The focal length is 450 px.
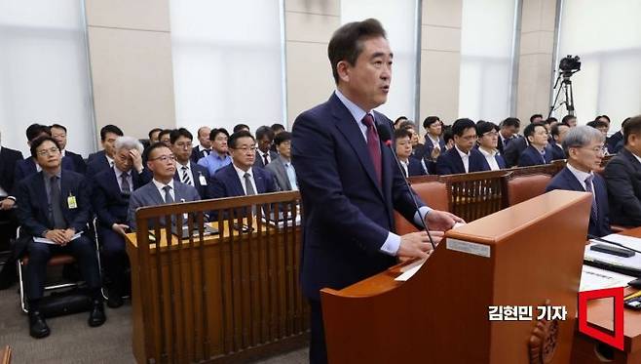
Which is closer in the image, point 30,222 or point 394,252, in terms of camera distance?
point 394,252

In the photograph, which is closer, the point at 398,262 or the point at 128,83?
the point at 398,262

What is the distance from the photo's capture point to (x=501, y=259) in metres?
0.70

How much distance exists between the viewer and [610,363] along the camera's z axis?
1173mm

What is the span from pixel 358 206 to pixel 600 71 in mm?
8832

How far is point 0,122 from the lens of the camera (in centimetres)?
479

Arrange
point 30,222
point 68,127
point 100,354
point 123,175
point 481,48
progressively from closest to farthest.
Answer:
point 100,354
point 30,222
point 123,175
point 68,127
point 481,48

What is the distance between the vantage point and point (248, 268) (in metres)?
2.32

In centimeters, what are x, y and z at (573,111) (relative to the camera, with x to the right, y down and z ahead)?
(452, -125, 805)

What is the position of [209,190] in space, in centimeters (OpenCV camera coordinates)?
(-81, 6, 330)

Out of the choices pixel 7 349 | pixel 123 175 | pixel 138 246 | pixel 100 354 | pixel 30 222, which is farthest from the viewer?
pixel 123 175

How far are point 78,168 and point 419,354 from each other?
454 cm

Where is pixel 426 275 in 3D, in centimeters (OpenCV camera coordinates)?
(19, 17, 80)

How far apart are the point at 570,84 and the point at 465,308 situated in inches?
332

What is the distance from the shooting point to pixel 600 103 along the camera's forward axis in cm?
822

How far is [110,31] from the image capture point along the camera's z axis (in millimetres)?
5035

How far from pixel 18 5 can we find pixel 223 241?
4250 millimetres

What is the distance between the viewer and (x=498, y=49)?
8.55 m

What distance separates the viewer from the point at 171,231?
85.1 inches

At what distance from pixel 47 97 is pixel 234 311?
4.05 m

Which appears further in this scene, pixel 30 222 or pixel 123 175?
pixel 123 175

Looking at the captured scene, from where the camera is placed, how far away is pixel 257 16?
6062mm

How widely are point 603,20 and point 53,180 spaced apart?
896 centimetres
